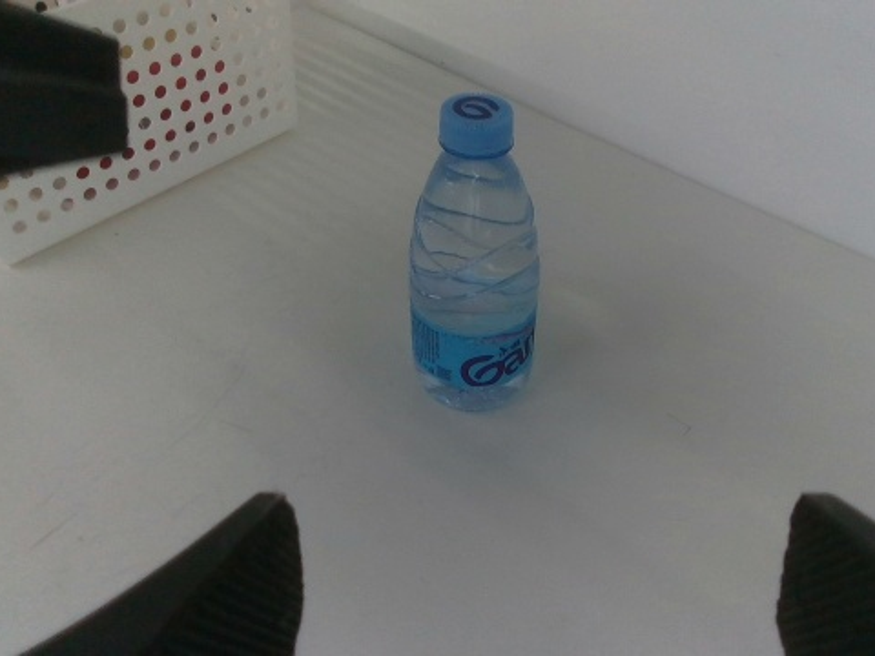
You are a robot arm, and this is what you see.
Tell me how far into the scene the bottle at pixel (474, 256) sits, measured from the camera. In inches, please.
Approximately 14.6 in
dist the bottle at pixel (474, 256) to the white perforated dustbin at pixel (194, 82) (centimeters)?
Approximately 28.3 cm
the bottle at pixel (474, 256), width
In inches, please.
Approximately 2.3 in
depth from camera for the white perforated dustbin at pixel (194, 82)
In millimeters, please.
Approximately 538 mm
